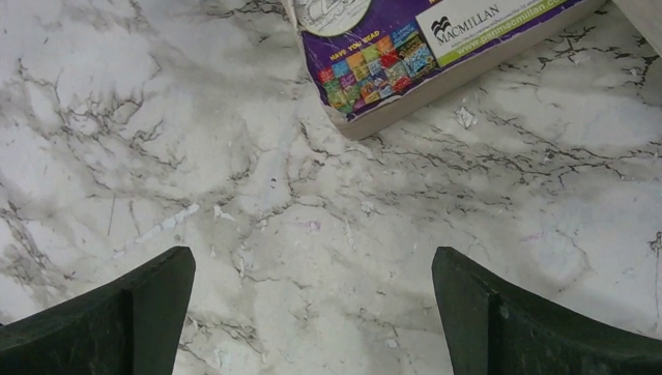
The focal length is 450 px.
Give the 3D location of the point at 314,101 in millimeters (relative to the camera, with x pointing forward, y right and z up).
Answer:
(260, -10, 49)

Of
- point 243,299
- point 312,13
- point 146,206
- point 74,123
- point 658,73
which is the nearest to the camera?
point 658,73

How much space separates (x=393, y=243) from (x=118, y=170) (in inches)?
8.26

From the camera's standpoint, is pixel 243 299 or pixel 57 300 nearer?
pixel 243 299

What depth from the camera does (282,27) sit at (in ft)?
0.884

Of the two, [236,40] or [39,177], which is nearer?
[236,40]

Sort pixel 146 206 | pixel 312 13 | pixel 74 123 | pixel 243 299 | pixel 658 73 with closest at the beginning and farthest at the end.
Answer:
pixel 658 73 < pixel 312 13 < pixel 243 299 < pixel 146 206 < pixel 74 123

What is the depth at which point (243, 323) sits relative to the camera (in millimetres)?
277

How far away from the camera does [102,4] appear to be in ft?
1.094

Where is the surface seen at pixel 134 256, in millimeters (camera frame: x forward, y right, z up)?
(317, -140, -49)

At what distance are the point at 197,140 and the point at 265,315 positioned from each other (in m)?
0.121

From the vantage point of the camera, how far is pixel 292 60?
0.873 ft

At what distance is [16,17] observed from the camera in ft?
1.235

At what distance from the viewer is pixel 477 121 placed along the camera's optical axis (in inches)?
8.75

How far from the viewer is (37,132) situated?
1.192ft

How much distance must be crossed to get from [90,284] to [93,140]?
109 millimetres

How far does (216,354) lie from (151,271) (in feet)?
0.641

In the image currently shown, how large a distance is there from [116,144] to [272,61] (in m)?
0.139

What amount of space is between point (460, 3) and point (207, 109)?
167mm

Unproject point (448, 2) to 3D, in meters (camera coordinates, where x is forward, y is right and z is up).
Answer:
(0.205, 0.053, 0.084)

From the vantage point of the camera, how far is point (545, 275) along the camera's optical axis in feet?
0.682

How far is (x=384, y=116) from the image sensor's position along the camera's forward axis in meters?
0.222

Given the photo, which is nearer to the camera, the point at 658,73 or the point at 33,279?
the point at 658,73
